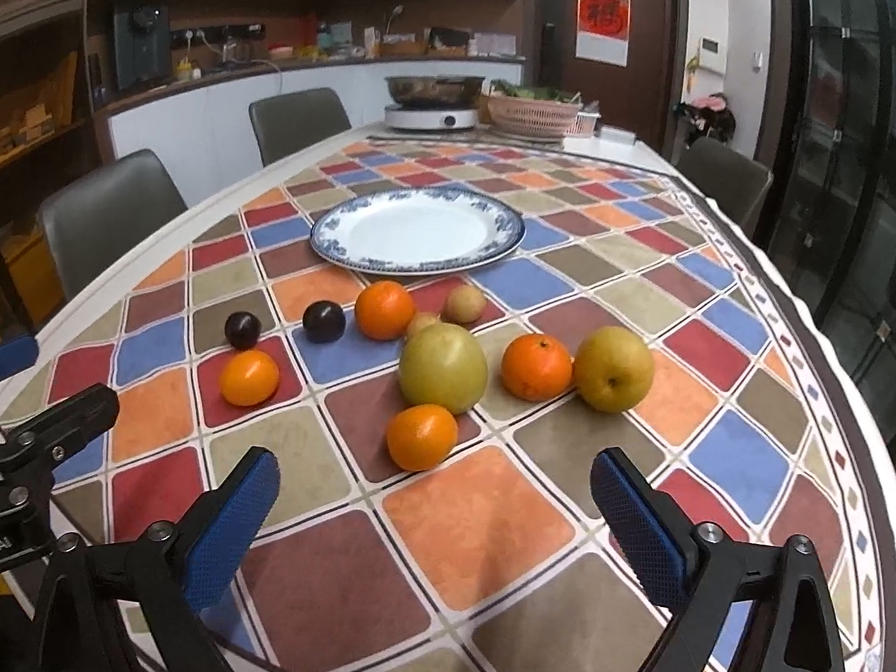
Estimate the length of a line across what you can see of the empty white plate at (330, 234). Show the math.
Physical size ≈ 21.5 cm
Opposite edges: (309, 238), (524, 224)
Size in the image = √((524 − 309)² + (238 − 224)²) = 215 px
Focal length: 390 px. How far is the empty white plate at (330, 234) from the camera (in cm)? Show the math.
Distance = focal length × physical size / size in the image = 390 × 21.5 / 215 = 39.0 cm
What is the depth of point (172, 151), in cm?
83.9
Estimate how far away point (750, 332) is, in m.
0.266
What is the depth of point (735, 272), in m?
0.355
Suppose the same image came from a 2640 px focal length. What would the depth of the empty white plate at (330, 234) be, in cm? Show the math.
Distance = focal length × physical size / size in the image = 2640 × 21.5 / 215 = 264.0 cm
